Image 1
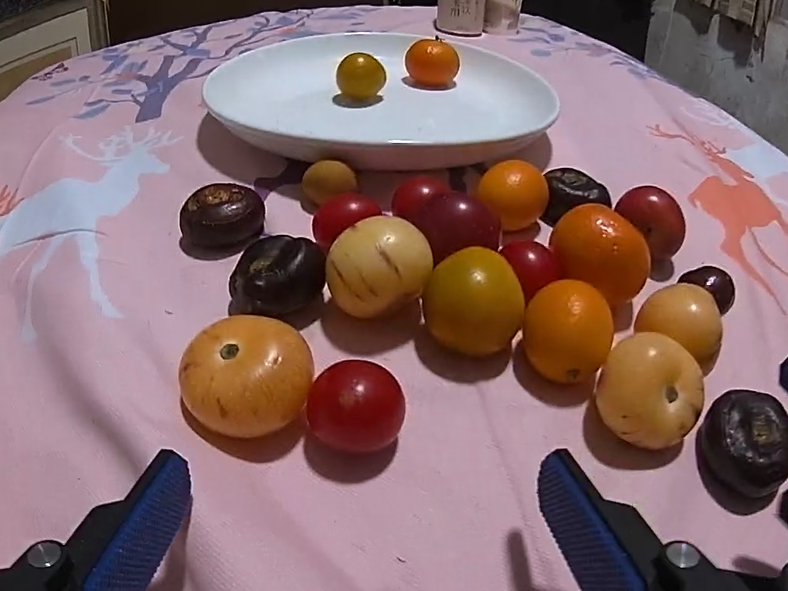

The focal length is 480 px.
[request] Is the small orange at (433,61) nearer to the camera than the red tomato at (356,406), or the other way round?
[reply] The red tomato.
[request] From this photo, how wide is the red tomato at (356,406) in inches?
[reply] 1.1 inches.
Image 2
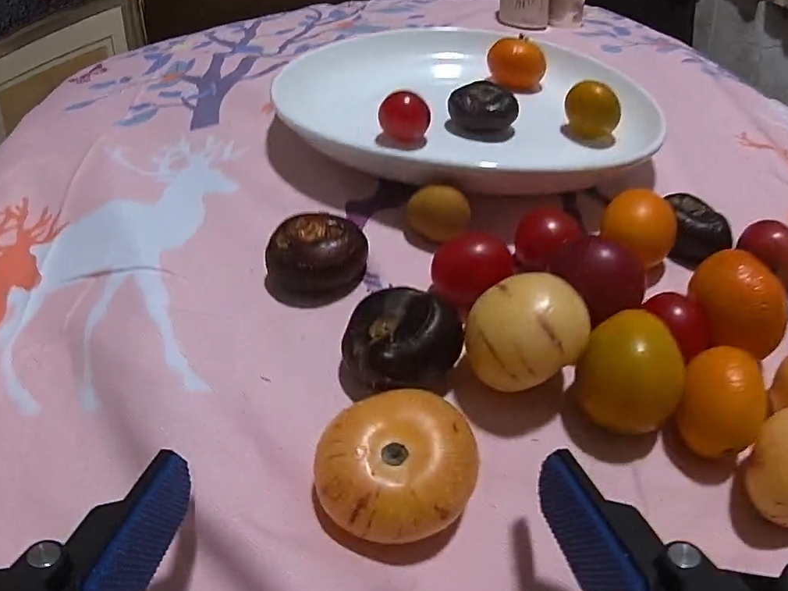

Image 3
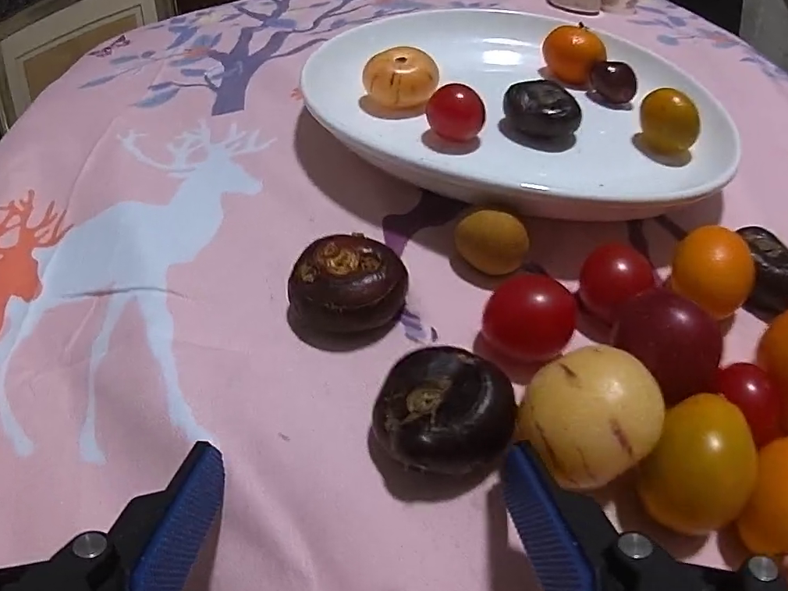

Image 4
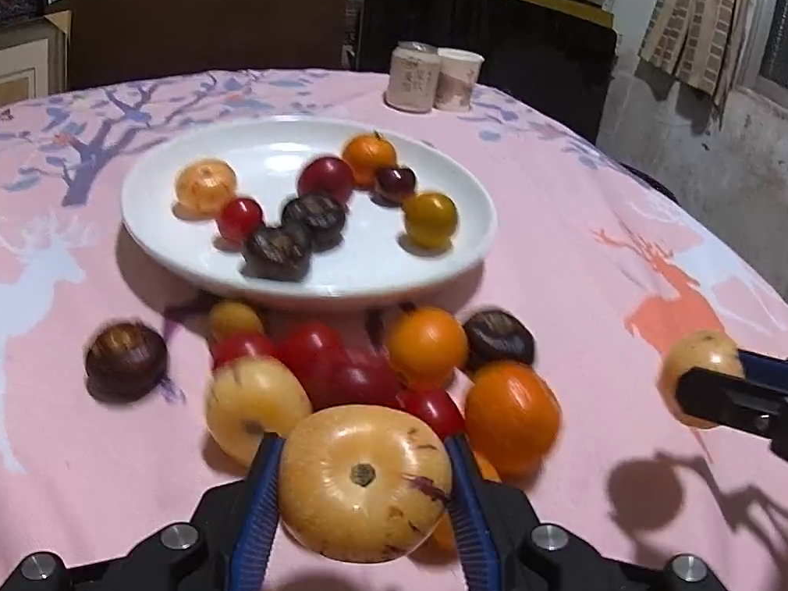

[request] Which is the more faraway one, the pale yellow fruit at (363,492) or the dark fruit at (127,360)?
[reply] The dark fruit.
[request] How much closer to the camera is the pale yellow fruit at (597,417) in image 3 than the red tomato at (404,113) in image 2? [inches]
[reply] 5.9 inches.
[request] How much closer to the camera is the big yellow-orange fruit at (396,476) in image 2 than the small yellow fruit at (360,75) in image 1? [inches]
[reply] 8.2 inches.
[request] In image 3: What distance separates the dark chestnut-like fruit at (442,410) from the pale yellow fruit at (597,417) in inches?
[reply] 1.6 inches.
